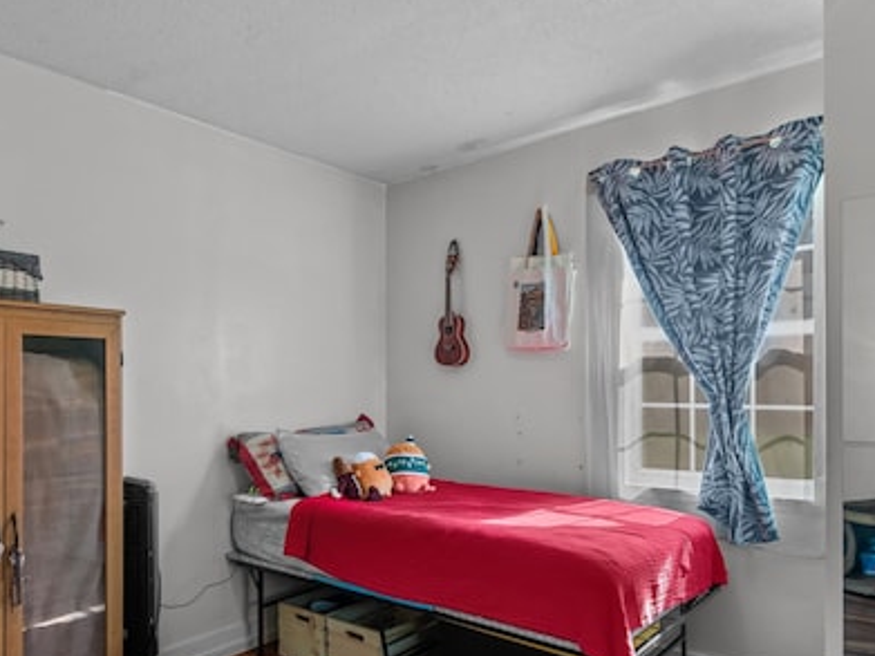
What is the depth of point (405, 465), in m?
3.389
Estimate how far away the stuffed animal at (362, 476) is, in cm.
312.9
